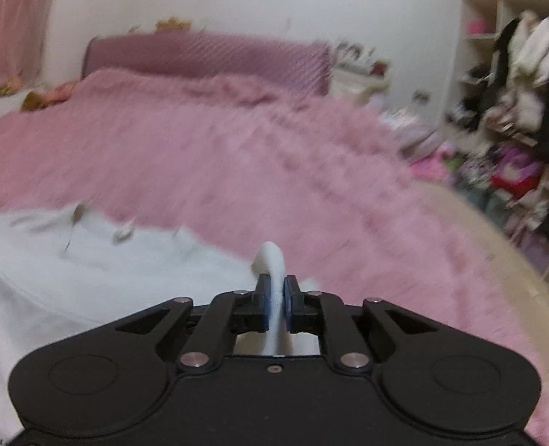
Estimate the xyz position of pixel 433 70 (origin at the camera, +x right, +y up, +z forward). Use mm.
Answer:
(1415, 1349, 1834)

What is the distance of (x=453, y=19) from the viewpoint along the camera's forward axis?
153.8 centimetres

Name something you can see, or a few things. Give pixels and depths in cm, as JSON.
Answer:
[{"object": "pale white garment", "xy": [91, 270], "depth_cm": 23.2}]

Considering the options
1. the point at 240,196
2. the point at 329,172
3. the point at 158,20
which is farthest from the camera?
the point at 158,20

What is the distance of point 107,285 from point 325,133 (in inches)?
33.66

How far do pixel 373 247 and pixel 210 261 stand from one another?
20.2 cm

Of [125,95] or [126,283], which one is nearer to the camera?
[126,283]

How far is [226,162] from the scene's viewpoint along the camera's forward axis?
0.531 m

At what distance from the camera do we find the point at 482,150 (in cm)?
160.8

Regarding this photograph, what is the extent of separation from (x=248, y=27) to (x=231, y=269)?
2.139 metres

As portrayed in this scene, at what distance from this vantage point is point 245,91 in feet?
4.446

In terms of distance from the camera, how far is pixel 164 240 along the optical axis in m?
0.298

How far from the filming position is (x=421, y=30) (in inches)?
64.93

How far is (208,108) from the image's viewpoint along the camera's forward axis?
108.8cm

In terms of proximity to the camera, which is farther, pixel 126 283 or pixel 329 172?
pixel 329 172

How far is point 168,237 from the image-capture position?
1.000 ft

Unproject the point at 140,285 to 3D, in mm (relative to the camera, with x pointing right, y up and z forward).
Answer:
(-126, -60, 230)

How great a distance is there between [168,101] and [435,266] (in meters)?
1.293
